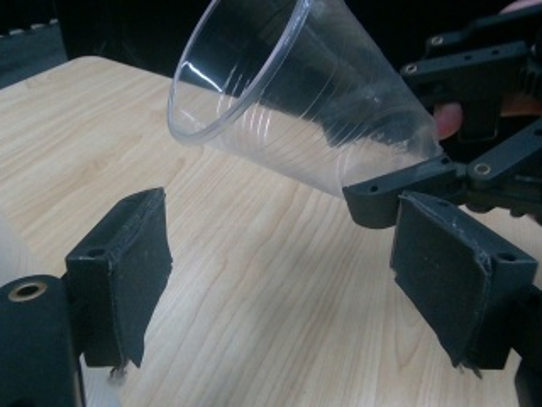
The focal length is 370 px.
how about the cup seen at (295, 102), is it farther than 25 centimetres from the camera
no
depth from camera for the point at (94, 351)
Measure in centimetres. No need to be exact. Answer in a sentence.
The point at (94, 351) has a depth from the camera of 7 centimetres.
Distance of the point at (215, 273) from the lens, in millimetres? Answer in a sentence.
The estimated depth of the point at (215, 273) from the camera is 254 millimetres.
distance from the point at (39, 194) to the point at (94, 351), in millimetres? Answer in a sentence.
The actual distance between the point at (39, 194) and the point at (94, 351) is close to 270 millimetres.
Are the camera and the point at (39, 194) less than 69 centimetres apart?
yes
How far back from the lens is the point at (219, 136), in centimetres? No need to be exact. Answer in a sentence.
The range from the camera to the point at (219, 136) is 10 centimetres.
